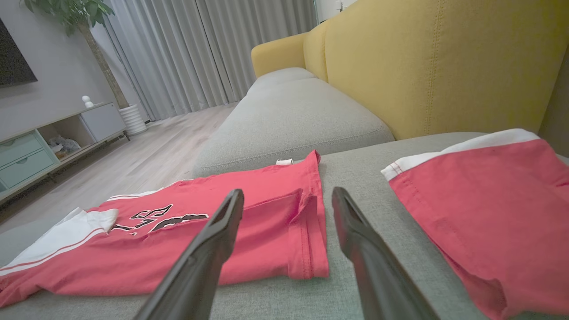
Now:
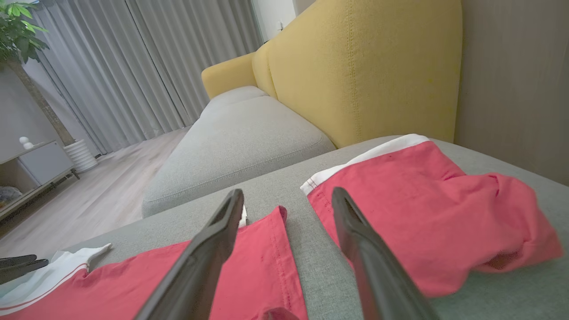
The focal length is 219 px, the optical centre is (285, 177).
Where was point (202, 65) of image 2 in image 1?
[252, 43]
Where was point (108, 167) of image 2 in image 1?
[155, 133]
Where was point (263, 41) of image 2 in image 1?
[318, 20]
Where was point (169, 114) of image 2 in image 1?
[215, 89]
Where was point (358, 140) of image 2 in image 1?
[424, 133]
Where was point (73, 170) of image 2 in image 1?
[125, 131]
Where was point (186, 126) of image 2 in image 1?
[229, 102]
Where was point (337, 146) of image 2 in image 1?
[396, 136]
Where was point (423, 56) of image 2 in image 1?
[521, 46]
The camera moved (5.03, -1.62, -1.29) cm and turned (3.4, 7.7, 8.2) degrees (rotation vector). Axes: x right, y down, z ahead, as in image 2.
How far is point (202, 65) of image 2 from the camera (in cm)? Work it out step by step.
In image 1: (252, 43)
Lens distortion: small
With the camera's turn undone = (252, 43) rotated by (-3.4, -7.7, -8.2) degrees = (205, 64)
Shift in x = 205 - 202 = 3 px, too small to triangulate
Depth by eye: about 311.3 cm
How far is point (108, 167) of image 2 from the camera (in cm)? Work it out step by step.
In image 1: (155, 133)
Lens distortion: small
With the camera's turn undone = (155, 133) rotated by (-3.4, -7.7, -8.2) degrees = (108, 166)
Shift in y = 166 - 167 = -1 px, too small to triangulate
Depth by eye: about 246.8 cm
